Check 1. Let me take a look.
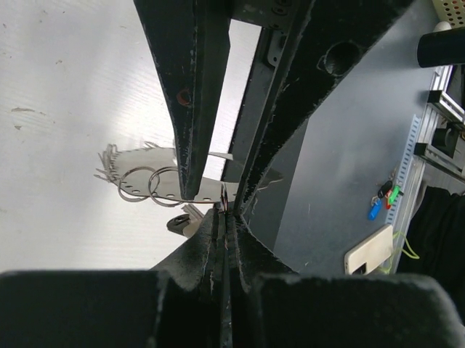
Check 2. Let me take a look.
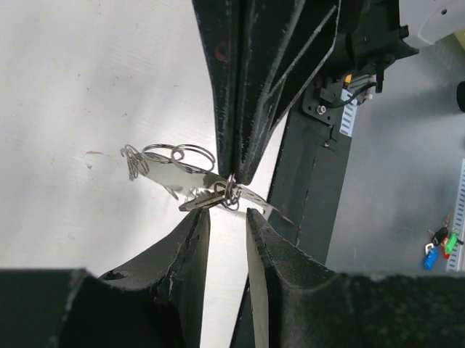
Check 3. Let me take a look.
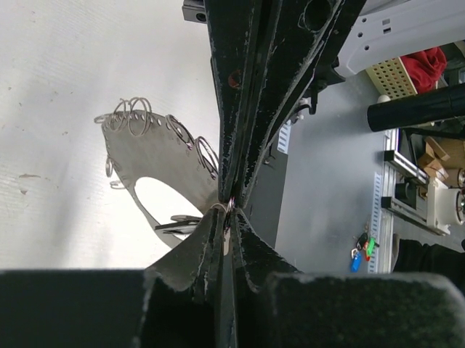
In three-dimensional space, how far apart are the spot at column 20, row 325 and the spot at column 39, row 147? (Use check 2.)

34.7 centimeters

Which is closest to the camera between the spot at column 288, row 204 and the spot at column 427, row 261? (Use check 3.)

the spot at column 288, row 204

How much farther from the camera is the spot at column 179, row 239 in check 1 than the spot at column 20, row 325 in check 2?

37.0 centimeters

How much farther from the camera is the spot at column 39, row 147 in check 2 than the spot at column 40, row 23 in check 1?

4.2 centimeters

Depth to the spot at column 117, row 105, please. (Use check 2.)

35.9 centimeters

